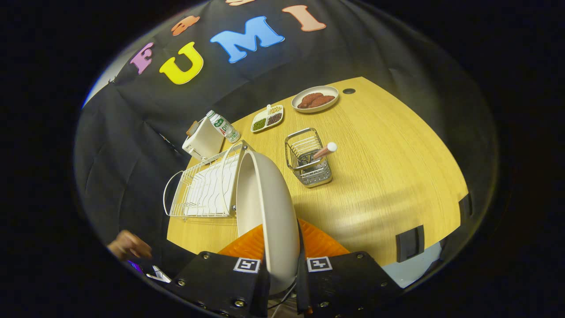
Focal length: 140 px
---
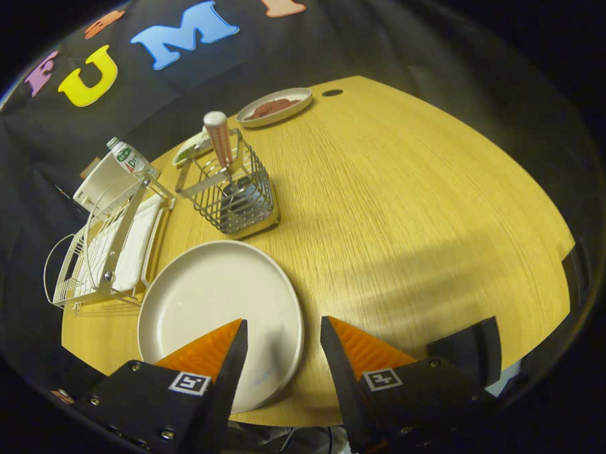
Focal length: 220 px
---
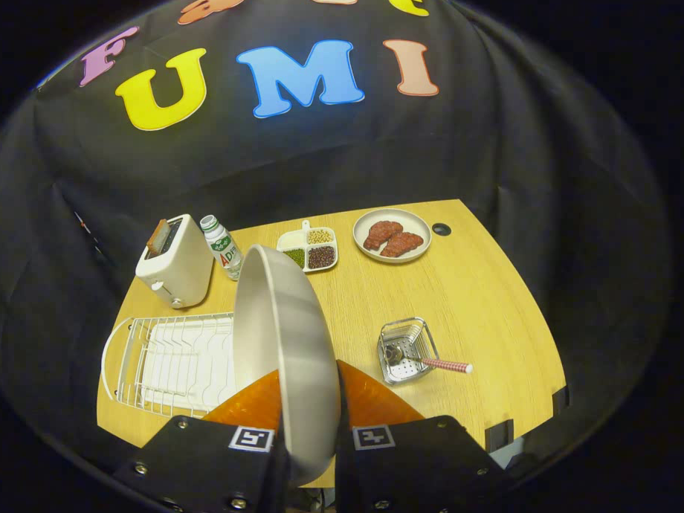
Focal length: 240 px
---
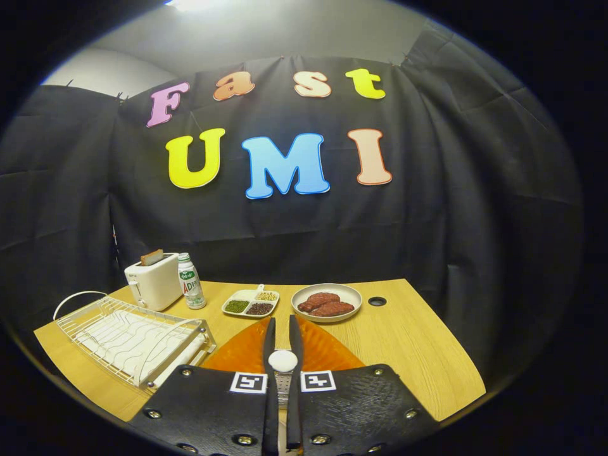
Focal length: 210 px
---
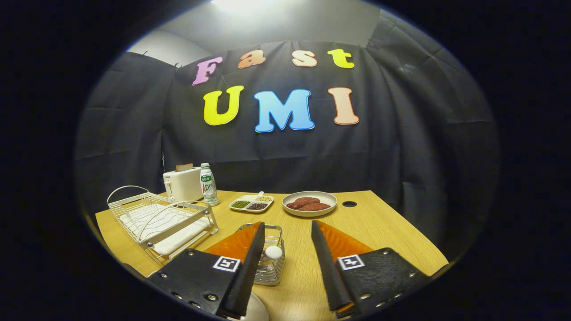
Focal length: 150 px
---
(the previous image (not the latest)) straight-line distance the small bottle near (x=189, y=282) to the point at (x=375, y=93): 47.9 inches
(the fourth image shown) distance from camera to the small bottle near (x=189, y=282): 20.1 inches
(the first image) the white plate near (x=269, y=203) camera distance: 3.6 inches
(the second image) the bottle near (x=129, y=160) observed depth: 16.5 inches
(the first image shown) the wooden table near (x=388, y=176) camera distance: 9.8 inches
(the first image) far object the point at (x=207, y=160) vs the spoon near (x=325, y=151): the point at (x=207, y=160)
